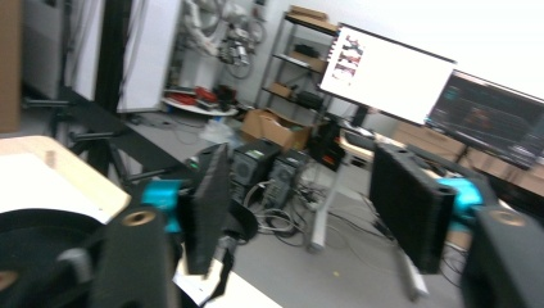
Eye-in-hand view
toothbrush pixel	Not in the image
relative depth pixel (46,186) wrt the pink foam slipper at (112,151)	Can't see any pink foam slipper
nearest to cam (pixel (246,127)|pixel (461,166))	Pixel (461,166)
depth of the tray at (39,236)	33 centimeters
